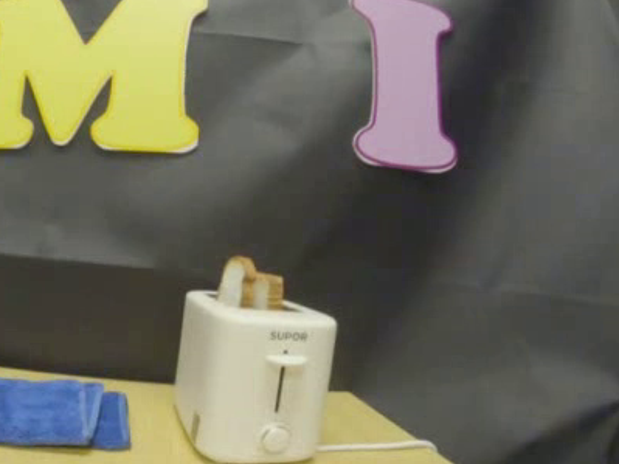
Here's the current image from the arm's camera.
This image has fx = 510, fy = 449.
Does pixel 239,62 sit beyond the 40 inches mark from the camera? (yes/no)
no
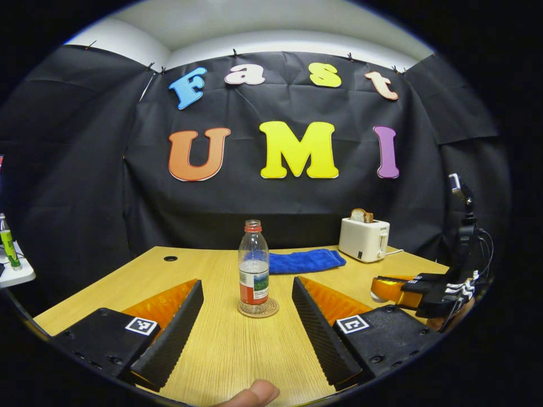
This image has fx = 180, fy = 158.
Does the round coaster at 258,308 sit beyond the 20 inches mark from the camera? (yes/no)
no
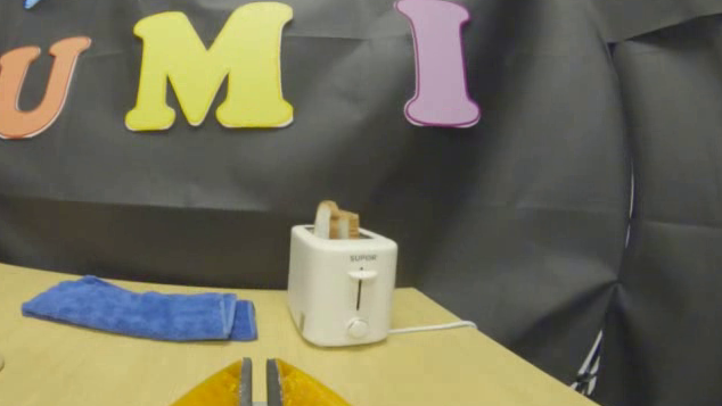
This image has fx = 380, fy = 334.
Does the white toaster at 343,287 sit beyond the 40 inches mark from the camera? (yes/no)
no
